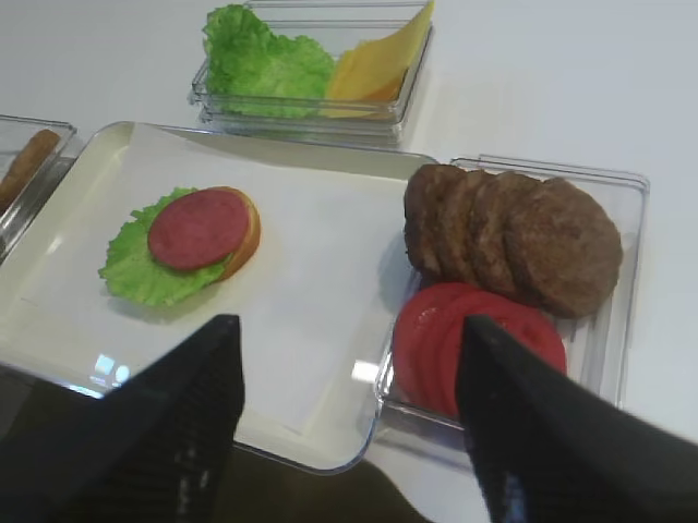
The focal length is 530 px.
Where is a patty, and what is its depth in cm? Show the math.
Pixel: (561, 236)
Opposite edges: (518, 203), (609, 294)
Size in pixels = √((609 - 518)² + (294 - 203)²) = 129 px
Physical size ≈ 8.3 cm
Depth = focal length · physical size / size in pixels = 530 · 8.3 / 129 = 34.1 cm
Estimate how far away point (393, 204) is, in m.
0.45
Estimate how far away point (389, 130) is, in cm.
43.9
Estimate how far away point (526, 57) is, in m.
0.51
